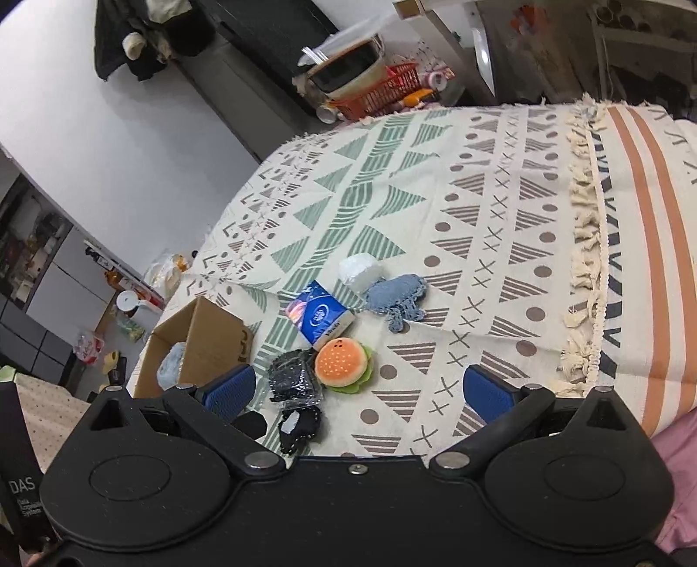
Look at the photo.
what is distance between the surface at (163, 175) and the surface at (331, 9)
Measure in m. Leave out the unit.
1.084
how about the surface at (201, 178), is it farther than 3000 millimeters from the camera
no
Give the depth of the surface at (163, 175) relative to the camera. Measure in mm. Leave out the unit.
1317
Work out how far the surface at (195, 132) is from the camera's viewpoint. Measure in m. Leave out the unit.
1.402
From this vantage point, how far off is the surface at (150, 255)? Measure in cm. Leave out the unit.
133.6
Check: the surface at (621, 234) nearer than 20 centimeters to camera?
no
